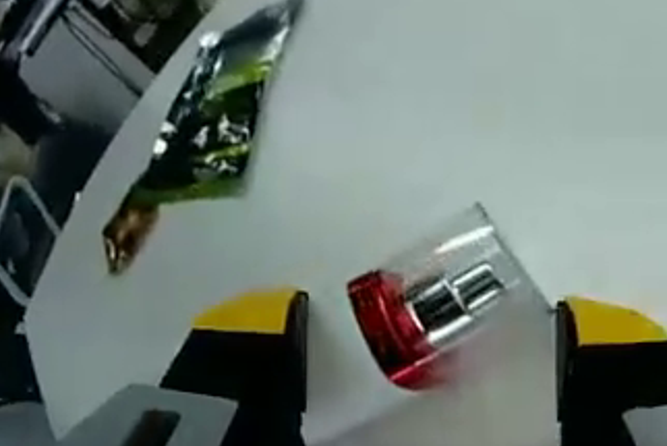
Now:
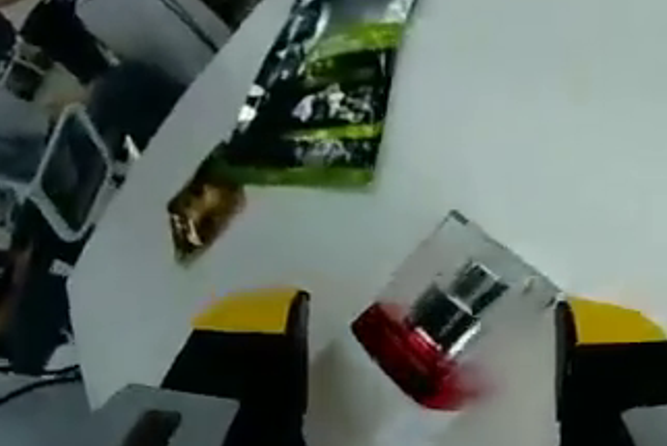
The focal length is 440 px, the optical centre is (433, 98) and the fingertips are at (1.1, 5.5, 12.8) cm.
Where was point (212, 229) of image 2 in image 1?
[134, 244]
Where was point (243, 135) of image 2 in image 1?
[157, 165]
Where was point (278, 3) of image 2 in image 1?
[186, 52]
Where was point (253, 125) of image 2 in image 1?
[165, 155]
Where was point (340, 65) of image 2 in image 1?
[228, 98]
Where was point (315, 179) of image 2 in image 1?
[208, 192]
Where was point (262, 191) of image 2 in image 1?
[171, 208]
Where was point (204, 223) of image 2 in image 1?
[127, 240]
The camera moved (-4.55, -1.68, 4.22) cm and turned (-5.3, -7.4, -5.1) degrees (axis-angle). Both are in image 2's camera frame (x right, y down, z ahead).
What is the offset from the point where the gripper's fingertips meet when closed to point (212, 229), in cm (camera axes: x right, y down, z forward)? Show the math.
Match in image 1: (134, 244)
Lens distortion: too large to triangulate
Depth ~ 21.2 cm
Right of the camera ~ -12.1 cm
Down from the camera ~ 7.1 cm
Offset = (right, down, depth) - fingertips = (-12.1, 7.1, 21.2) - (1.1, 5.5, 12.8) = (-13.2, 1.6, 8.4) cm
Would closing now pinch that exact spot? no
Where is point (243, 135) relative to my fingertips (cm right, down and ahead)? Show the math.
Match in image 1: (157, 165)
Lens distortion: too large to triangulate
Depth ~ 24.0 cm
Right of the camera ~ -11.1 cm
Down from the camera ~ 2.2 cm
Offset = (right, down, depth) - fingertips = (-11.1, 2.2, 24.0) - (1.1, 5.5, 12.8) = (-12.2, -3.3, 11.2) cm
Would closing now pinch that exact spot? no
